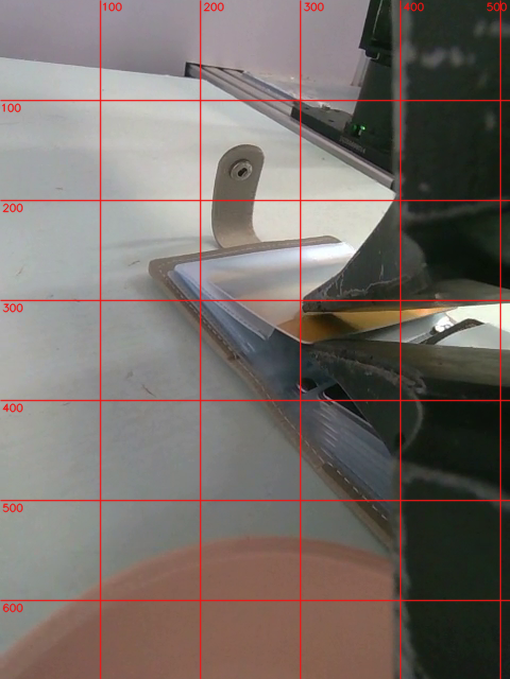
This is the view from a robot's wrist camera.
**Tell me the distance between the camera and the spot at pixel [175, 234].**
about 20.6 centimetres

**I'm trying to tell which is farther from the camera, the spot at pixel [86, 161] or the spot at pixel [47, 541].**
the spot at pixel [86, 161]

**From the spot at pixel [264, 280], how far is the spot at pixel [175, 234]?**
about 5.7 centimetres

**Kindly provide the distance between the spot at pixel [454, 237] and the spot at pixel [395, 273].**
about 3.4 centimetres

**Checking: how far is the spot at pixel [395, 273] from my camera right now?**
about 7.4 centimetres

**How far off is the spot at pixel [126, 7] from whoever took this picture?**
about 49.9 centimetres

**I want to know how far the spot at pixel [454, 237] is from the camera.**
about 4.0 centimetres

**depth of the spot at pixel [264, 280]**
about 17.4 centimetres

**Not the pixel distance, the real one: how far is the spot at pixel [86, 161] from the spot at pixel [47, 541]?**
about 22.2 centimetres

